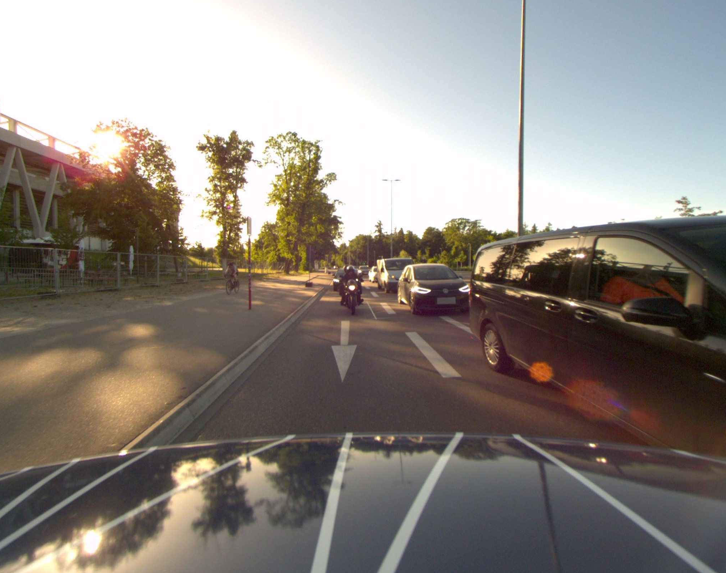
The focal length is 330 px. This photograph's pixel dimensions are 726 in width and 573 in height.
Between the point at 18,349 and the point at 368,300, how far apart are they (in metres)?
11.9

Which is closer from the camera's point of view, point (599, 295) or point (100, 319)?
point (599, 295)

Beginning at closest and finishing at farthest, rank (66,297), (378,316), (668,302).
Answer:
(668,302) → (378,316) → (66,297)

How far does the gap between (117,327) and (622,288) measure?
386 inches

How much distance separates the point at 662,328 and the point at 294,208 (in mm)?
48704

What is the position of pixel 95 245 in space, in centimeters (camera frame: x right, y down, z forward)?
(-5901, -906, 6867)

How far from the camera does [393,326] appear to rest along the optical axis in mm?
8844

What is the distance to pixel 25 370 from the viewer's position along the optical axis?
4.73 m

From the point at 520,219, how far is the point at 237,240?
38.2 m

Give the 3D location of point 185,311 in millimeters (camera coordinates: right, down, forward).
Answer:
(-6025, 834, 10765)

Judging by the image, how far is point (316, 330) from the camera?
877cm

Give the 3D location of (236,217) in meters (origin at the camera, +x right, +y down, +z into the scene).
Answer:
(-16.07, -8.77, 40.04)

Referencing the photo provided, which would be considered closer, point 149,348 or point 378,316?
point 149,348

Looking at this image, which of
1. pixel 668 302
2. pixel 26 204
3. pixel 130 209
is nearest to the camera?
pixel 668 302

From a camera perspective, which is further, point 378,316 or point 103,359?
point 378,316

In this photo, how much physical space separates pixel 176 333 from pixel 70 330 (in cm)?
257

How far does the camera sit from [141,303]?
12381mm

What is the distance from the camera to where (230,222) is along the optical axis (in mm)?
39929

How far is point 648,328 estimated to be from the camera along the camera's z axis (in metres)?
2.23

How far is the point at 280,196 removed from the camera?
4797 centimetres

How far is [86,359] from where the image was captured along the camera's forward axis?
5.29m

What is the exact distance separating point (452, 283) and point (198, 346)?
7.16 metres

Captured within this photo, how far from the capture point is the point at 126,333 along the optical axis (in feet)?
24.1
